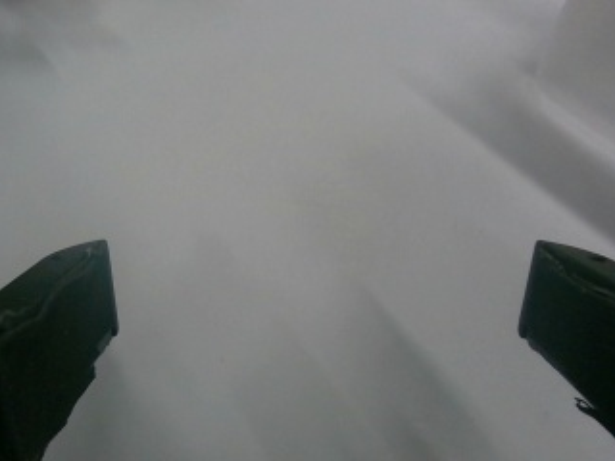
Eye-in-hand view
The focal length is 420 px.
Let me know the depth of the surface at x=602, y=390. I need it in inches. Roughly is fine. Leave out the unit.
3

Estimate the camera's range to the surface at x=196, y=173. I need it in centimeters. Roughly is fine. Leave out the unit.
17

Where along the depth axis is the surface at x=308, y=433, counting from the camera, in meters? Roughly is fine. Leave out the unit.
0.12

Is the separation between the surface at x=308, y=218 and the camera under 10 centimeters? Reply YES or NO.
NO

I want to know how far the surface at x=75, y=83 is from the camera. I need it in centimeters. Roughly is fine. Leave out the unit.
19

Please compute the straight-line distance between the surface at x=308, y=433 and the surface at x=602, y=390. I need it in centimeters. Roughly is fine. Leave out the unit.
8

